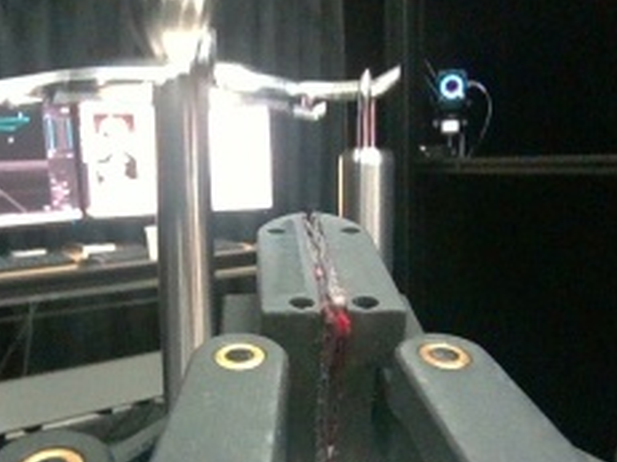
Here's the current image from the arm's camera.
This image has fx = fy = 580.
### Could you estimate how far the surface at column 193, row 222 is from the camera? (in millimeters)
About 190 mm.

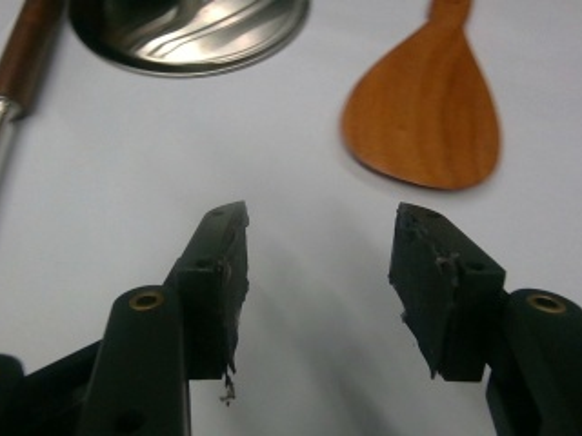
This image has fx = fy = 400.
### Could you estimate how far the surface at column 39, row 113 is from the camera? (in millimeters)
About 195 mm.

